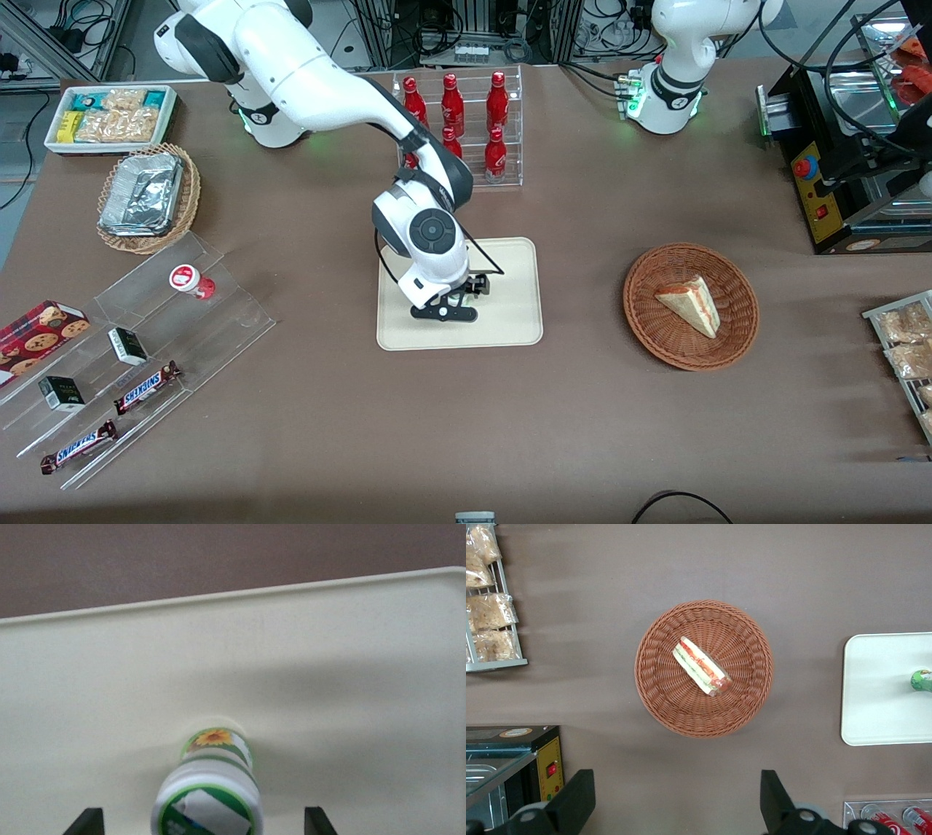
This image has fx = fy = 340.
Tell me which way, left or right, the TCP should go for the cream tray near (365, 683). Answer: right
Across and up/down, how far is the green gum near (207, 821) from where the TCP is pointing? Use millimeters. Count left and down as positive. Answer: 0, 5
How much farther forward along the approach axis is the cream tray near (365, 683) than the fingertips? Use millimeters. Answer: 85
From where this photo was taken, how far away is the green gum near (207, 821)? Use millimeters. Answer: 154
